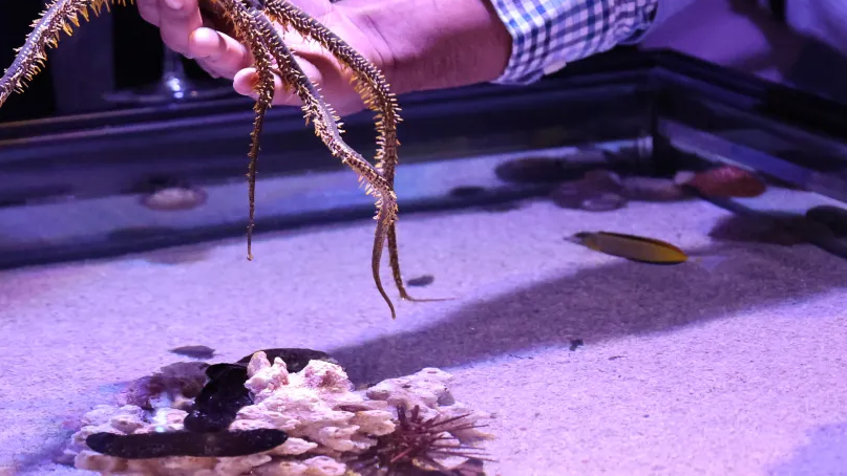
depth of the brittle star = 62 cm
